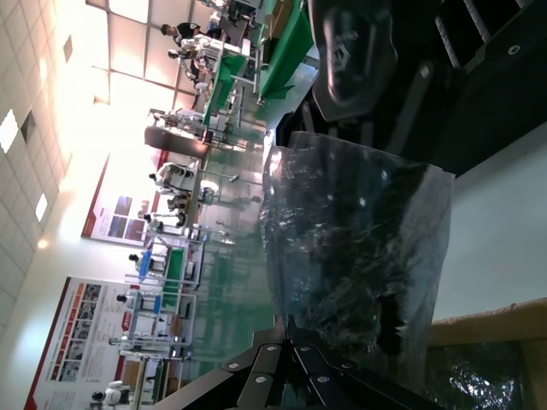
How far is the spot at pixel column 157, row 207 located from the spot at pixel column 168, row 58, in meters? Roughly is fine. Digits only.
3.5
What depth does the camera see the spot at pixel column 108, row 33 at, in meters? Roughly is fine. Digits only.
7.1
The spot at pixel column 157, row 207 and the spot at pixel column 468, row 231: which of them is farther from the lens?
spot at pixel column 157, row 207
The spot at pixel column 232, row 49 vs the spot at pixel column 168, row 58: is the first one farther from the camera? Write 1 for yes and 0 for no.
0
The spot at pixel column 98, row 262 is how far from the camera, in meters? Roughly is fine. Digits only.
7.3
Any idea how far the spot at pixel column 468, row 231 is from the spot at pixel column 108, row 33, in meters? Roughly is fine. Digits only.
8.5
